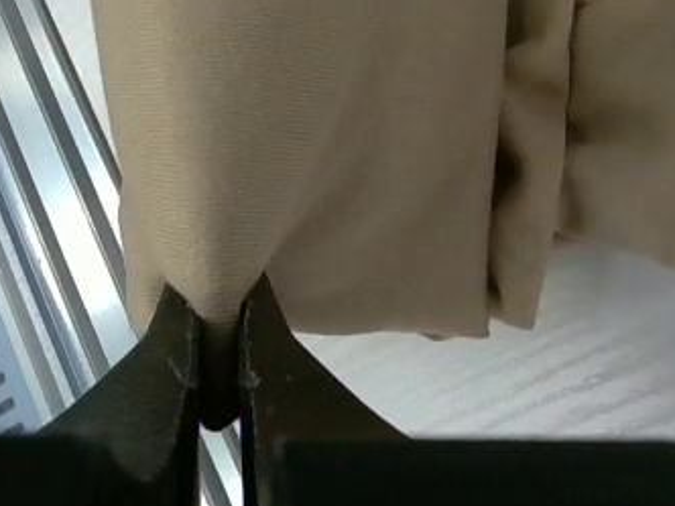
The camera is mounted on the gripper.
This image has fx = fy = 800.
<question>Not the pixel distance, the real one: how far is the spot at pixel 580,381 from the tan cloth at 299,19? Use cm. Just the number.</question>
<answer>11.8</answer>
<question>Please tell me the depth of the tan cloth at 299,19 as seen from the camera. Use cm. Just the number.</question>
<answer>11.6</answer>
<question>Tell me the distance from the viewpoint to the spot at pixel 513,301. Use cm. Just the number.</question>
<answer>18.7</answer>
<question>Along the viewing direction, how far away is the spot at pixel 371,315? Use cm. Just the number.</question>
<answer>16.2</answer>
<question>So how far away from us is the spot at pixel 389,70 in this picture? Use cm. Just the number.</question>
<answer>13.6</answer>
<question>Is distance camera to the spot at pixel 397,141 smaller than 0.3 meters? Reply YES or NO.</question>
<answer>YES.</answer>
